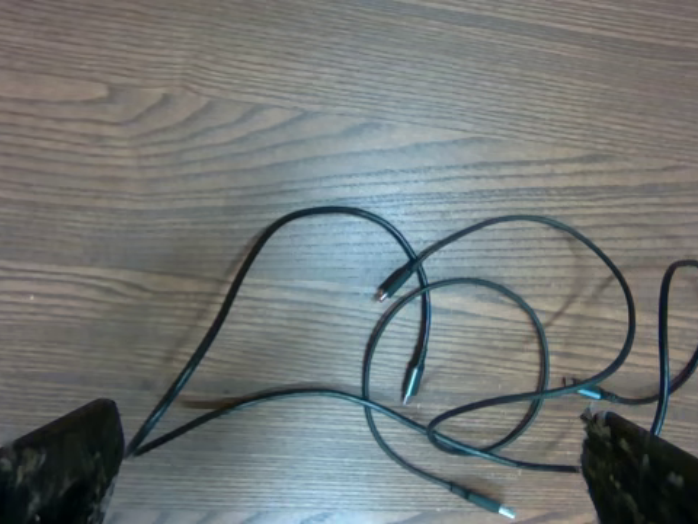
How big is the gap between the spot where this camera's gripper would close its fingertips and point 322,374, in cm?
25.1

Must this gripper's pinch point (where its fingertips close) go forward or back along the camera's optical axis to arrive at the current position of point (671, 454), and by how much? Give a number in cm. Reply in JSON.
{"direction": "back", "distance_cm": 2.3}

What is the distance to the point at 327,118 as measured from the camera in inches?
13.46

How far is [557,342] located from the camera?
0.36m

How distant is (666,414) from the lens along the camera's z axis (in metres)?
0.38

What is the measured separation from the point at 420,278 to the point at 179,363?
0.18m

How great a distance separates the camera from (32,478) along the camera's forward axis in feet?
0.23

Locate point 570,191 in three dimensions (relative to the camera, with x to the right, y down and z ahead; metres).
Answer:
(0.175, -0.055, 0.366)

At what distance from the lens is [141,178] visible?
325 millimetres

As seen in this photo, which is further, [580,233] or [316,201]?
[580,233]

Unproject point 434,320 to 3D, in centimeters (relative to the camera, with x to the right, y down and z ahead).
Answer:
(6.4, 4.4, 35.1)

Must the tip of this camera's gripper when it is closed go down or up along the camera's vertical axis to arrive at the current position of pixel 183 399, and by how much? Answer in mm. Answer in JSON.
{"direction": "down", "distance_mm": 61}

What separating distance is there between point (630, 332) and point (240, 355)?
305 mm

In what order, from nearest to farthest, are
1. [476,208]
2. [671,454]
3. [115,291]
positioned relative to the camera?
1. [671,454]
2. [115,291]
3. [476,208]

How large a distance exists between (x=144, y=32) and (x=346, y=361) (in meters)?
0.27

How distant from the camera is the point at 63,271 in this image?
1.045ft

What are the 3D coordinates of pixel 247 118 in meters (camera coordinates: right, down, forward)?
(-0.071, -0.101, 0.335)

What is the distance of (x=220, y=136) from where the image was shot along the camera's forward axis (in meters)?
0.33

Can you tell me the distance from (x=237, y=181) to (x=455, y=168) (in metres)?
0.16

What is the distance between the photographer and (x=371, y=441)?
345 mm

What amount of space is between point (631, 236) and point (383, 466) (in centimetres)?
26.7

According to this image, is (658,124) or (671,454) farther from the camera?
(658,124)

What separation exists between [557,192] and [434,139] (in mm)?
107

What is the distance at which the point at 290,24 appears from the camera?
1.112 ft

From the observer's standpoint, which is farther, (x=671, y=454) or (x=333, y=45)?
(x=333, y=45)

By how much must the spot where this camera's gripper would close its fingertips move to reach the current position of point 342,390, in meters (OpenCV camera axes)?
(-0.006, 0.059, 0.247)

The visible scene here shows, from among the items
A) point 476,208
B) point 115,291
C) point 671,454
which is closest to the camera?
point 671,454
